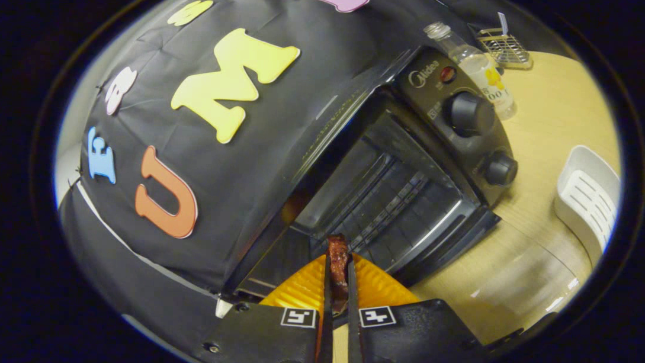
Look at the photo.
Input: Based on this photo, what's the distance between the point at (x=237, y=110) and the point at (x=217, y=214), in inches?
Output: 14.1
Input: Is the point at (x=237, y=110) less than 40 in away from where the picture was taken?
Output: Yes
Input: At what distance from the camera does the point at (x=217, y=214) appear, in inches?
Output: 20.6
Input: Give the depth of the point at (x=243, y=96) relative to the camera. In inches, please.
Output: 17.5
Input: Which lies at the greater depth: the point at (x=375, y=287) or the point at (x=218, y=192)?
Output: point at (x=218, y=192)
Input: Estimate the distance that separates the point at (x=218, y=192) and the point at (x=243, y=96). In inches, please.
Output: 12.6
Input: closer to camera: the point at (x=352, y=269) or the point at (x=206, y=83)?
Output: point at (x=352, y=269)
